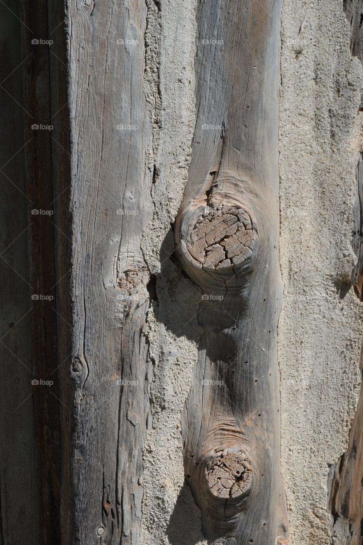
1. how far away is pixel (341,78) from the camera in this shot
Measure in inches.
25.5 inches
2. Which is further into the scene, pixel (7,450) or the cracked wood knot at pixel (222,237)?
pixel (7,450)
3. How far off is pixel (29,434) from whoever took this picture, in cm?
67.2 centimeters
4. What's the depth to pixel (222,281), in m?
0.584 meters
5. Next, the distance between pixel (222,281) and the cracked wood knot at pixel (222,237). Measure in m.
0.040 meters
